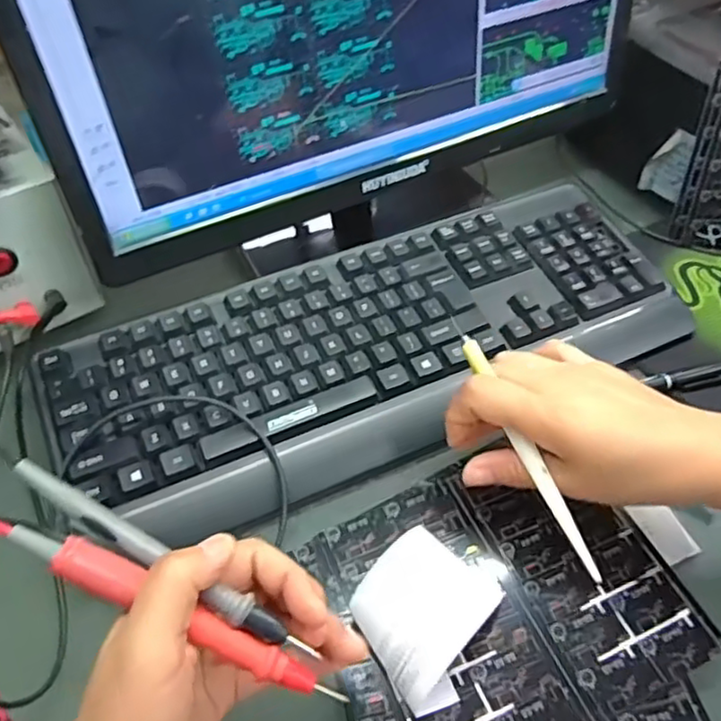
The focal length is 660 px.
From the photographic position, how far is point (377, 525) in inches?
14.64

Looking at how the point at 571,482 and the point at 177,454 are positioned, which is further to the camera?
the point at 177,454

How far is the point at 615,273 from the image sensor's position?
0.482 metres

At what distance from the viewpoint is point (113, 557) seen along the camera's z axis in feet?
0.831

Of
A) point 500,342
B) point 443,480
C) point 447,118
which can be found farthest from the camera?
point 447,118

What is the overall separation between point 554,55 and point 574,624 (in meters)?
0.403

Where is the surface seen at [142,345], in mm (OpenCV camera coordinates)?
(-141, -10, 425)

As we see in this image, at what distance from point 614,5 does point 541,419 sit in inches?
14.35

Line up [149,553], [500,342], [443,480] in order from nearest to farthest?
[149,553] < [443,480] < [500,342]

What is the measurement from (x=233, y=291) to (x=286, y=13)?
176 millimetres

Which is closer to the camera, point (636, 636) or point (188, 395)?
point (636, 636)

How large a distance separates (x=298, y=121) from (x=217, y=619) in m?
0.311

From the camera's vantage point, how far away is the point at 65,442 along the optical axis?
0.385 meters

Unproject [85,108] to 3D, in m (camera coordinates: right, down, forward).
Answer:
(-0.153, -0.141, 0.366)

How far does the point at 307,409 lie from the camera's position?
40.1cm

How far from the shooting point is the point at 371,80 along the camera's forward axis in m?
0.439

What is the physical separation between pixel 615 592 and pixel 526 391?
12.1 centimetres

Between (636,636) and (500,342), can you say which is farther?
(500,342)

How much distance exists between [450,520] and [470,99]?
1.008 ft

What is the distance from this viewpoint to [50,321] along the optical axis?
459 millimetres

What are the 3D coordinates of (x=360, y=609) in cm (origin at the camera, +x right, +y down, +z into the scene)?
(0.0, 12.4, 32.6)

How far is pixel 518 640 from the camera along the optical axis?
33.2 centimetres

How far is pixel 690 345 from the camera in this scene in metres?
0.487
